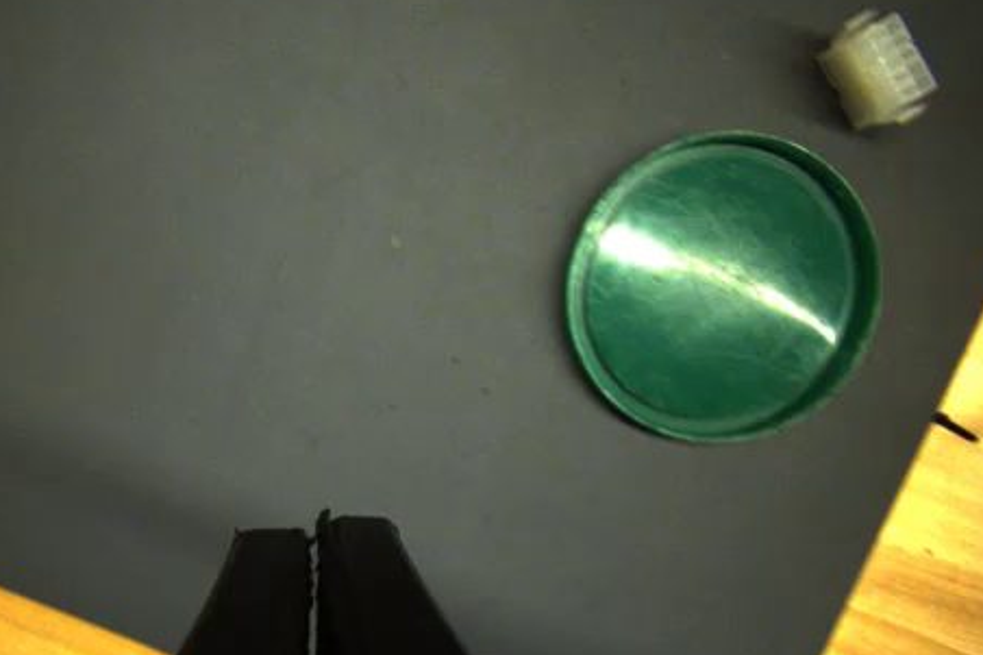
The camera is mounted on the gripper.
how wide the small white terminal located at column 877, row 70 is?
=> 2.5 cm
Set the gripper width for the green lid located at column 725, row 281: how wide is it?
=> 7.9 cm
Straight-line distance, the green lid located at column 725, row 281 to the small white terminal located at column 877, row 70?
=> 6.2 cm
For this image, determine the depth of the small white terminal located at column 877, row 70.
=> 32.9 cm
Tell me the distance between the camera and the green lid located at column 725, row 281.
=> 35.4 cm
